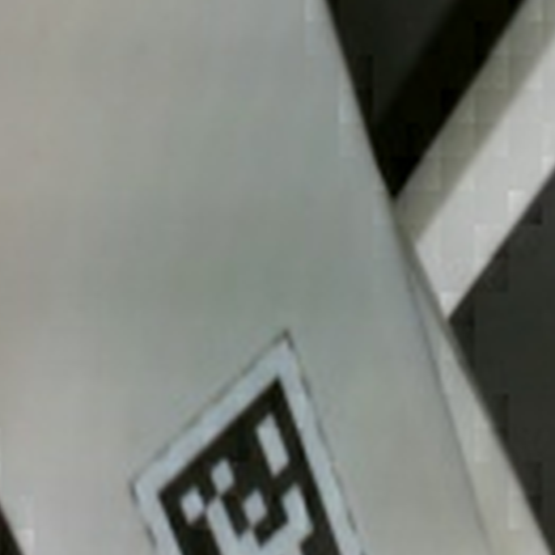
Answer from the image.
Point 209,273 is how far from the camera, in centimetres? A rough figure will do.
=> 8 cm.
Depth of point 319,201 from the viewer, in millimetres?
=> 84 mm.
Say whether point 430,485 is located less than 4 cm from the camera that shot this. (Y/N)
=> N.
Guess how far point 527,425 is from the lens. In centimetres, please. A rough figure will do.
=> 28 cm.
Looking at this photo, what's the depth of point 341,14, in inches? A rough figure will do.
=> 10 in.
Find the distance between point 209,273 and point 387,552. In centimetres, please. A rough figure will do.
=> 3 cm.
